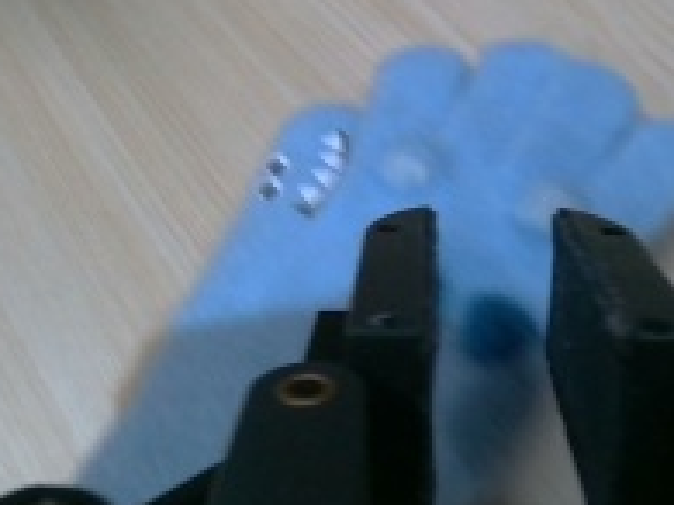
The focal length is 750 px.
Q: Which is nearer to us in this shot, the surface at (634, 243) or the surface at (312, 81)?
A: Between the surface at (312, 81) and the surface at (634, 243), the nearer to the camera turns out to be the surface at (634, 243).
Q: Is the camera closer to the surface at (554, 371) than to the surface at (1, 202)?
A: yes
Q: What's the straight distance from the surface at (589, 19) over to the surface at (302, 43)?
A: The estimated distance from the surface at (302, 43) to the surface at (589, 19) is 73 millimeters.
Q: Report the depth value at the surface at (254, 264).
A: Looking through the camera, the surface at (254, 264) is about 157 millimeters away.
